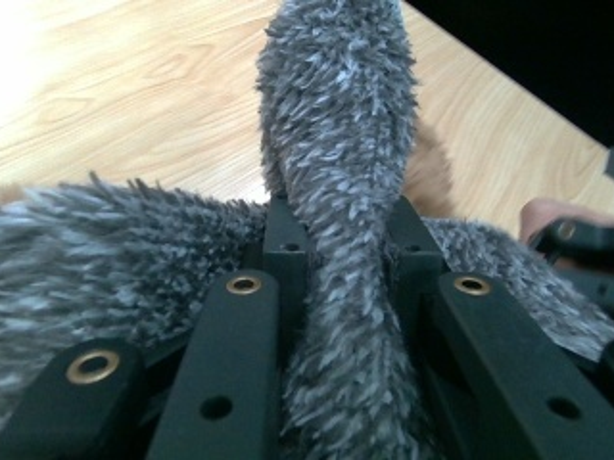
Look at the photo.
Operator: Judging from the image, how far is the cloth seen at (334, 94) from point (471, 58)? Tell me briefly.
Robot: 36.8 cm
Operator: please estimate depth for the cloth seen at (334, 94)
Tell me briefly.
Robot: Somewhere near 9.6 cm.
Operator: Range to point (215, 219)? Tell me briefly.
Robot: Roughly 10.2 cm.
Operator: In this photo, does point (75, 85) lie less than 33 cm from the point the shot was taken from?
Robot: yes
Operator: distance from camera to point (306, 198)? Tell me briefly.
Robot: 9.5 cm or so.
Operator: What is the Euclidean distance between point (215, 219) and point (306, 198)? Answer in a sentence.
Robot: It's about 2.4 cm.
